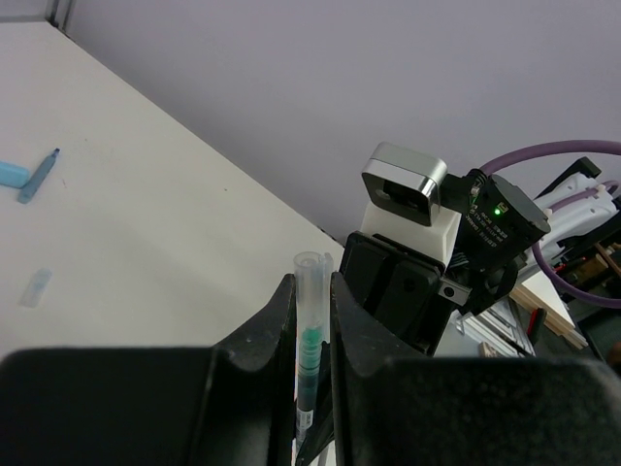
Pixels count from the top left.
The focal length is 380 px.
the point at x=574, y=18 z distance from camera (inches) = 22.5
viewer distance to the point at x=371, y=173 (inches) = 8.0
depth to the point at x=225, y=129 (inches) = 30.2
